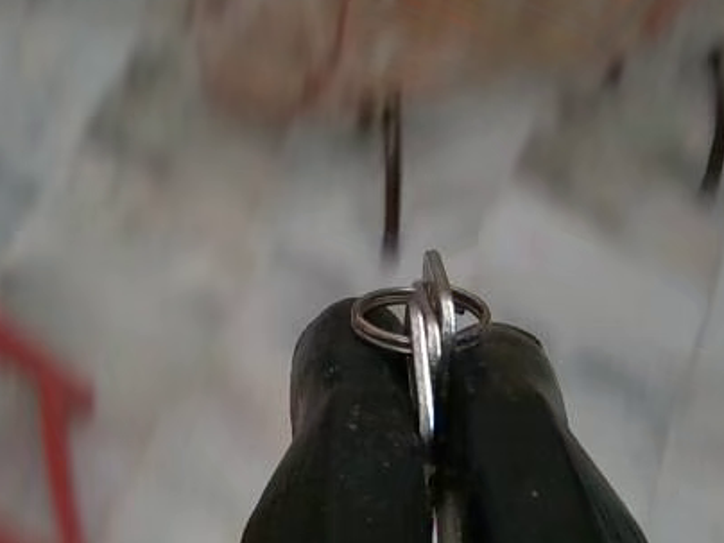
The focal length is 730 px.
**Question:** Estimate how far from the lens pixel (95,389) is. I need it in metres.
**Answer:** 0.855

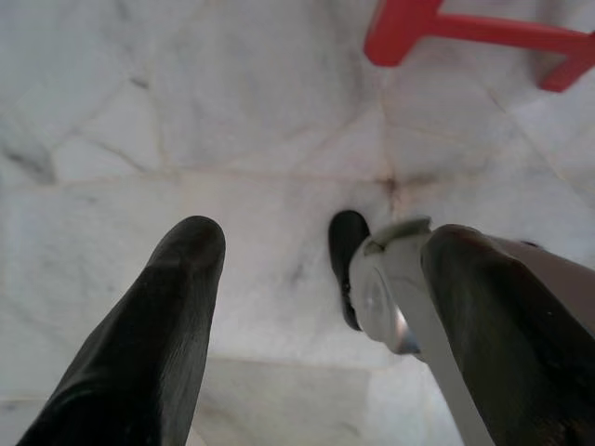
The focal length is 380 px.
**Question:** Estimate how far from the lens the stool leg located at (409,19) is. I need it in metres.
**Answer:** 0.504

